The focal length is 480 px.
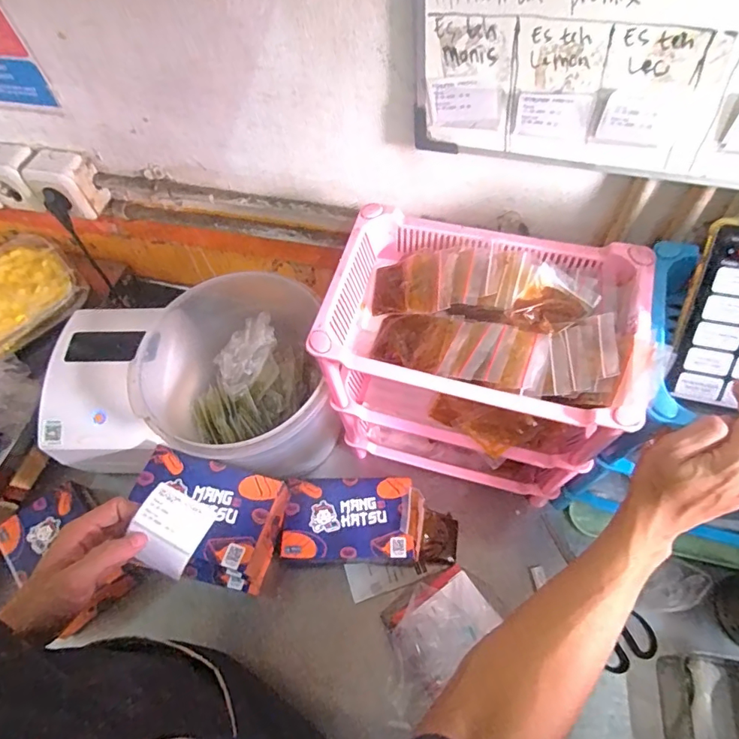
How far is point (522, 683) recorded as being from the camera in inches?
13.66

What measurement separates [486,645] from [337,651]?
12.59 inches

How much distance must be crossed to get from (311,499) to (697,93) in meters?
0.607

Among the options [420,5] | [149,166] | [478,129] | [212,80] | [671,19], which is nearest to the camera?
[671,19]

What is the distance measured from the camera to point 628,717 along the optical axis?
1.899 ft

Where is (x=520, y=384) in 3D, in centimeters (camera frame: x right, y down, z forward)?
(13.6, 1.4, 43.4)

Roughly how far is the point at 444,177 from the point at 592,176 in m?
0.154

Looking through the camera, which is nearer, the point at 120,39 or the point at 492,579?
the point at 120,39

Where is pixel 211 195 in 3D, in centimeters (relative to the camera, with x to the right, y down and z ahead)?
(-21.6, -23.8, 66.0)

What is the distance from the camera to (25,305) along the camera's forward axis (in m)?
0.765

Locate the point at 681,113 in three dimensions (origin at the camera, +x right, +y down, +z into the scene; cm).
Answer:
(25.9, -21.3, 40.1)

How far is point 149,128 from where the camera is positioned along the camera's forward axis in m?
0.612

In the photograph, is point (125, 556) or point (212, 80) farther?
point (212, 80)

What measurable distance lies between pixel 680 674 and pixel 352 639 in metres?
0.403

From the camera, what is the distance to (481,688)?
35.6cm

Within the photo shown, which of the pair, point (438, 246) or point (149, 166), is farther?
point (149, 166)

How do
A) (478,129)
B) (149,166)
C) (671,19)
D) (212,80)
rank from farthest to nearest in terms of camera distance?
(149,166)
(212,80)
(478,129)
(671,19)

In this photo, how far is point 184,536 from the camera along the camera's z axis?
445 mm

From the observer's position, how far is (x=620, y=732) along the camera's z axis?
572 mm

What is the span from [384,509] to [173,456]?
0.288m

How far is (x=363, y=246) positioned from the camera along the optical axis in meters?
0.537

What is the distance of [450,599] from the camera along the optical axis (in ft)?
1.924

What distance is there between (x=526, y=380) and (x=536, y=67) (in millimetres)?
268
